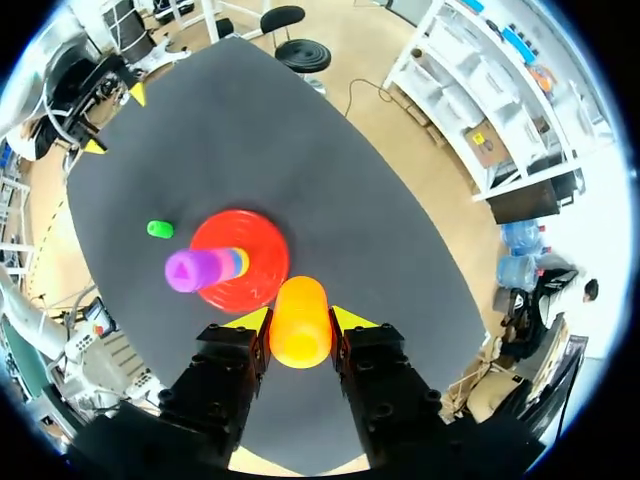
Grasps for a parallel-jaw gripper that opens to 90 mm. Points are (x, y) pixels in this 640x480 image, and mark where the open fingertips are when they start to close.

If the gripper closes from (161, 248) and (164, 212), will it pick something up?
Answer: Yes

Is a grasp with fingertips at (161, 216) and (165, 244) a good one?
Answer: Yes

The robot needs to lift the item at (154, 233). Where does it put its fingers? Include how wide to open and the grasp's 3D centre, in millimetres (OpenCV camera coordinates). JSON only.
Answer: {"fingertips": [[160, 243], [165, 216]], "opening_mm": 46, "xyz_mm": [-253, -6, 306]}

